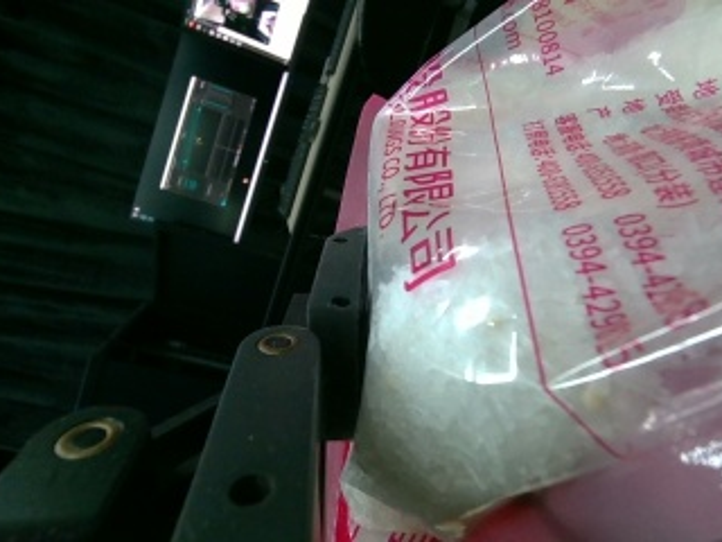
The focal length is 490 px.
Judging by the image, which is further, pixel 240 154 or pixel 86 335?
pixel 86 335

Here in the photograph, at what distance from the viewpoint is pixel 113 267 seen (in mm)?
2027

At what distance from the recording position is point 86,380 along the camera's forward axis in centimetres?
164.9

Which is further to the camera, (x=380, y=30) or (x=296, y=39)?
(x=296, y=39)

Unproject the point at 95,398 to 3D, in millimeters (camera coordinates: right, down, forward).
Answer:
(-858, 415, 1647)

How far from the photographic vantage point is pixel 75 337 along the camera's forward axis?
2047 millimetres

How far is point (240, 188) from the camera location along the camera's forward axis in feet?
5.474

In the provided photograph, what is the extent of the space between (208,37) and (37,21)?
736mm

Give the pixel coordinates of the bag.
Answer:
(594, 281)

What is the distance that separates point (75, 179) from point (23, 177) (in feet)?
0.604

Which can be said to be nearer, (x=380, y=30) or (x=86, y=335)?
(x=380, y=30)

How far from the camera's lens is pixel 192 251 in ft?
5.953

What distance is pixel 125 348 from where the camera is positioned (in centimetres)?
171.6

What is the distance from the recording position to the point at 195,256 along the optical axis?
1.819 meters

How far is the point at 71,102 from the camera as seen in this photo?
189.3 cm

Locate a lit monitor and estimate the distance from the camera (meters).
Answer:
(213, 154), 1.635 meters

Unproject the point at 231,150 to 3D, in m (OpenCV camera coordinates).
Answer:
(-0.422, -0.396, 1.637)

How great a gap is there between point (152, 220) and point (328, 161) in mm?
757

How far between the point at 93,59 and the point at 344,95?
1.212 meters
